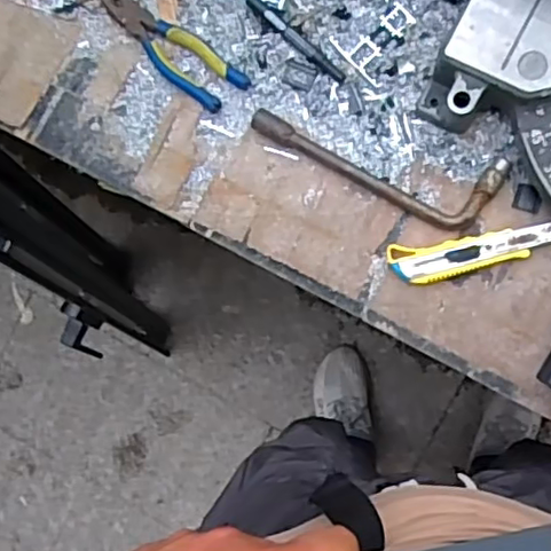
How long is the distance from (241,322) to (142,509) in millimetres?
439

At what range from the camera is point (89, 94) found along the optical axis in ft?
2.57

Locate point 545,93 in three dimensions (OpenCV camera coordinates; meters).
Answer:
(0.241, -0.162, 0.623)

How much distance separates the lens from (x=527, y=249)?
0.67 meters

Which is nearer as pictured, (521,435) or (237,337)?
(521,435)

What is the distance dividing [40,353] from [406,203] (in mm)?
1057

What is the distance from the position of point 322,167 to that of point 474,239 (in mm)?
173

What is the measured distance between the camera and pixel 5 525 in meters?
1.50

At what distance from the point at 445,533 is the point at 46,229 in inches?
31.55

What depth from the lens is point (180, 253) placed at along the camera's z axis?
4.851 ft

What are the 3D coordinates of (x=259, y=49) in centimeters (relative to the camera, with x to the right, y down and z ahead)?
(-1.7, -23.7, 75.3)

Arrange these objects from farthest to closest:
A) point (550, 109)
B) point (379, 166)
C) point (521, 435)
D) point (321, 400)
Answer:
1. point (321, 400)
2. point (521, 435)
3. point (379, 166)
4. point (550, 109)

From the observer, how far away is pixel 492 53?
63.0 cm

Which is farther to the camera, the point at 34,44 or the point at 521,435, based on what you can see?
the point at 521,435

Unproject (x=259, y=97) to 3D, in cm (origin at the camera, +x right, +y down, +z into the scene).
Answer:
(-1.7, -18.7, 75.2)

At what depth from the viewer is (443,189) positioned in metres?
0.70

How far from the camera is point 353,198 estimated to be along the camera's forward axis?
723 millimetres

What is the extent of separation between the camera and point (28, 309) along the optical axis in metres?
1.51

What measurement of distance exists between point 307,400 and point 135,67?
0.81m

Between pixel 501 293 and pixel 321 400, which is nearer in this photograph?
pixel 501 293

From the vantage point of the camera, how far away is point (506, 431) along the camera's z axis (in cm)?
125.2

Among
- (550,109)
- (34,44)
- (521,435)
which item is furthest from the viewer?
(521,435)

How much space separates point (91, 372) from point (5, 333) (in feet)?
0.71
